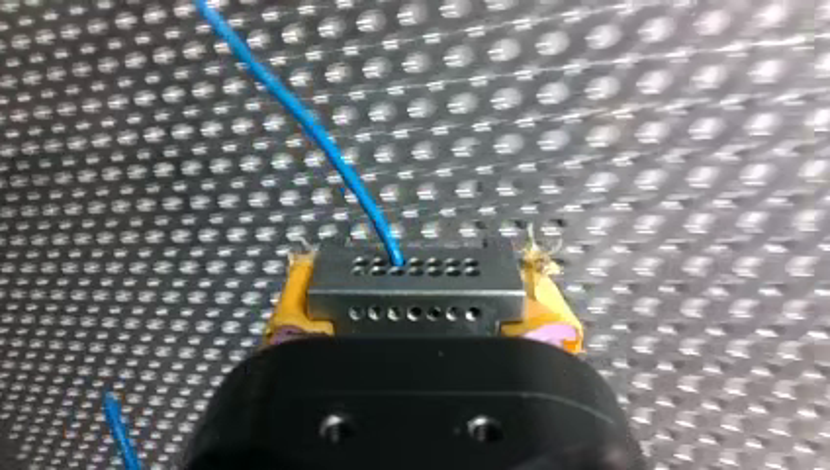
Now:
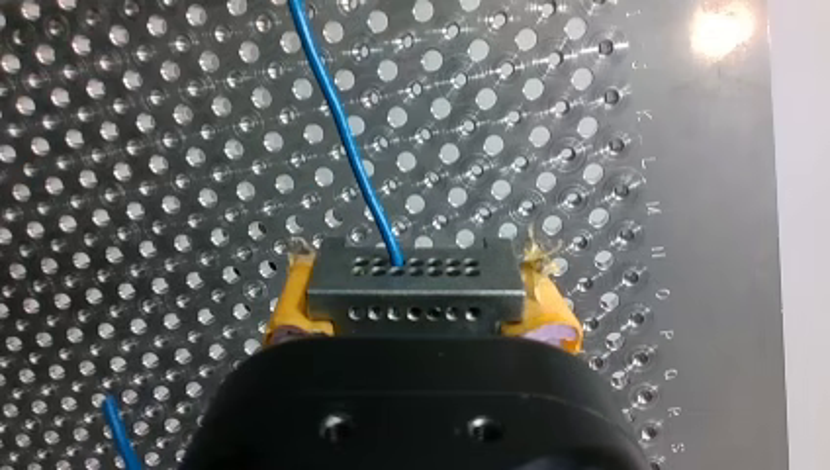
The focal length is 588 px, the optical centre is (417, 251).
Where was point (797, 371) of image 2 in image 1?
out of view
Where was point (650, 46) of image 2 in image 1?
out of view
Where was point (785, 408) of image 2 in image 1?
out of view
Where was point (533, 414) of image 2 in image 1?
on the gripper
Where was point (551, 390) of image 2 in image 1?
on the gripper
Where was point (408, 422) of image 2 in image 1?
on the gripper
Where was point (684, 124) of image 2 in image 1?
out of view
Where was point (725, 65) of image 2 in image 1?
out of view
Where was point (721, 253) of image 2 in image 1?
out of view
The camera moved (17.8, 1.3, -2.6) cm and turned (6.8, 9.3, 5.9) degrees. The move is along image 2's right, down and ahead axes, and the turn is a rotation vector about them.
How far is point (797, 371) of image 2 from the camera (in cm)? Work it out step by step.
Match in image 1: out of view, so can't triangulate
Depth by eye: about 28.6 cm
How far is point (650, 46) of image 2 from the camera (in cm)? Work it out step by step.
Match in image 1: out of view, so can't triangulate
Depth by eye: about 24.9 cm
